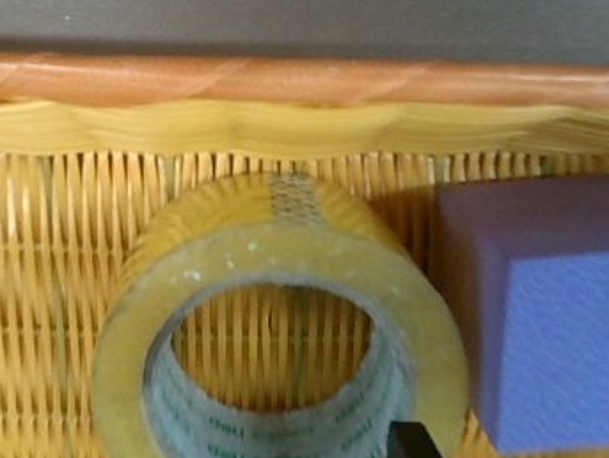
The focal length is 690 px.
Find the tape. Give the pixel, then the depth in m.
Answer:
(274, 363), 0.257 m

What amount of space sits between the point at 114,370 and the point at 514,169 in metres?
0.14

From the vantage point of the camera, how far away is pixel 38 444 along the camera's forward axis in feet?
0.84

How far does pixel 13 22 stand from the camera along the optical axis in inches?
8.16

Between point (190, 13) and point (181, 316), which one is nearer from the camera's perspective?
point (181, 316)

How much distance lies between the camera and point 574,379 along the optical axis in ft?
0.64

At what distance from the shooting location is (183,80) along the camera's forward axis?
157mm

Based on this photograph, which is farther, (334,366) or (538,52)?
(334,366)

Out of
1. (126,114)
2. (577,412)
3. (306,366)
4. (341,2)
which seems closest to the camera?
(126,114)

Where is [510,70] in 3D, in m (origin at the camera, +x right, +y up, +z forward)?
(0.048, 0.038, 0.167)

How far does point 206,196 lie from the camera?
21.4 centimetres

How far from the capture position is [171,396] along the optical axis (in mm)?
227

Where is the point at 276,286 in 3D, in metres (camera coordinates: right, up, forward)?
(-0.011, -0.020, 0.246)

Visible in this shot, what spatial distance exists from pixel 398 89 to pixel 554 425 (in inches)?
4.10

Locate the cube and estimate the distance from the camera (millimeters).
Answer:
(588, 307), 186 millimeters

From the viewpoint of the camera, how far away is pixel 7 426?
0.828ft

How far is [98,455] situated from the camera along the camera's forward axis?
0.26m

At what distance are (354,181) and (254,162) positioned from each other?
3.4 centimetres

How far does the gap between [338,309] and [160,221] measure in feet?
0.24
